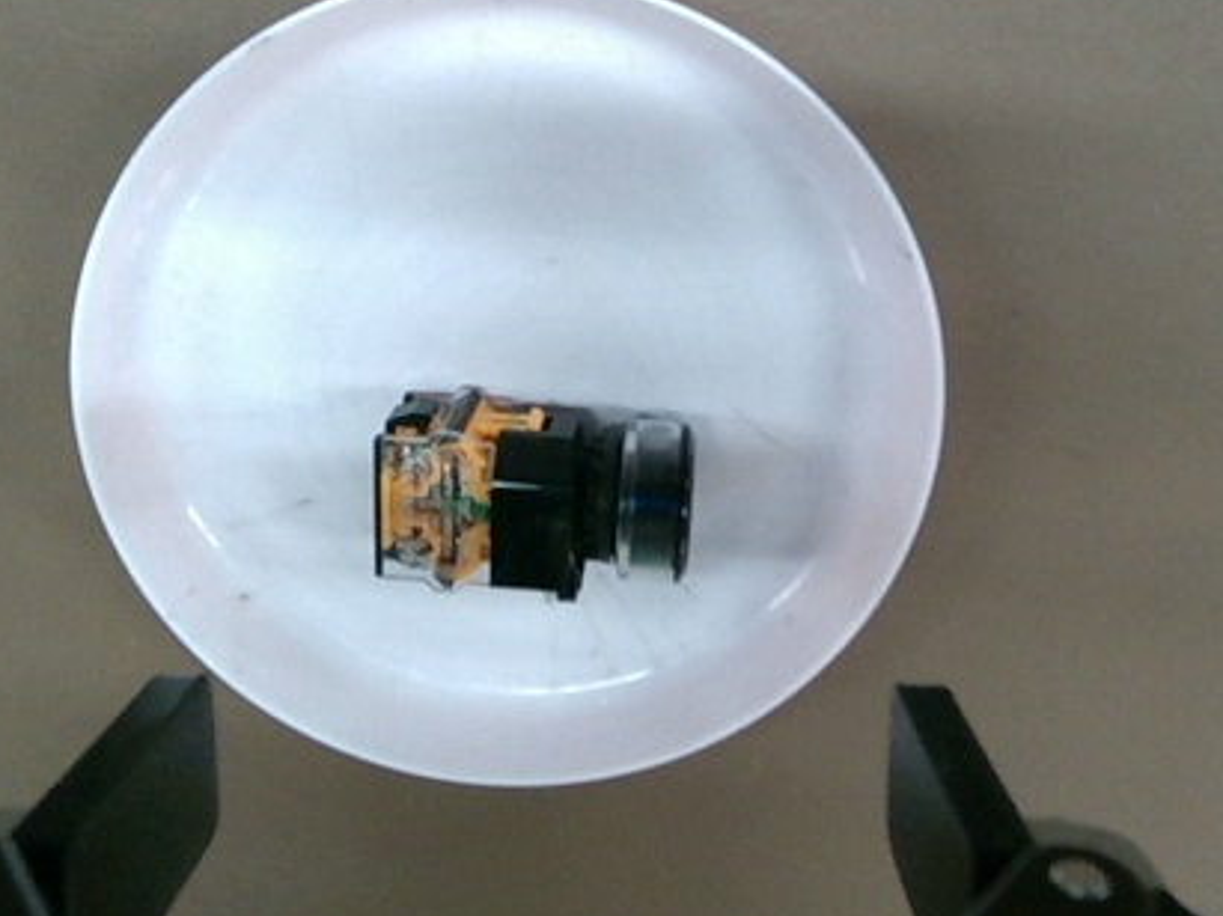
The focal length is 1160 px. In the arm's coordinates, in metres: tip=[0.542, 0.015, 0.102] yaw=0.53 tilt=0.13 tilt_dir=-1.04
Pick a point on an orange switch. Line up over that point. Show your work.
Orange switch: at (531, 492)
Spot straight below the gripper: (582, 488)
Gap right in the picture ≈ -0.010 m
Gap up in the picture ≈ 0.000 m
Picture right, in the arm's axes = (cos(yaw), sin(yaw)) = (cos(0.53), sin(0.53)) = (0.863, 0.506)
Picture up, in the arm's axes = (-sin(yaw), cos(yaw)) = (-0.506, 0.863)
Move = gap right · picture right + gap up · picture up = -0.010 · (0.863, 0.506) + 0.000 · (-0.506, 0.863) = (-0.009, -0.005) m
Goal = tip + move = (0.542, 0.015) + (-0.009, -0.005) = (0.533, 0.010) m
Distance to move = √((-0.009)² + (-0.005)²) = 0.010 m
Lined up before the move (within 0.02 m)? 0.010 < 0.02, so yes
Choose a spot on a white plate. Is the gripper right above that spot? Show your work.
White plate: at (516, 111)
Spot straight below the gripper: (582, 488)
Gap right in the picture ≈ -0.013 m
Gap up in the picture ≈ 0.076 m
Picture right, in the arm's axes = (cos(yaw), sin(yaw)) = (cos(0.53), sin(0.53)) = (0.863, 0.506)
Picture up, in the arm's axes = (-sin(yaw), cos(yaw)) = (-0.506, 0.863)
Move = gap right · picture right + gap up · picture up = -0.013 · (0.863, 0.506) + 0.076 · (-0.506, 0.863) = (-0.050, 0.059) m
Goal = tip + move = (0.542, 0.015) + (-0.050, 0.059) = (0.492, 0.074) m
Distance to move = √((-0.050)² + 0.059²) = 0.077 m
Lined up (within 0.02 m)? 0.077 ≥ 0.02, so no
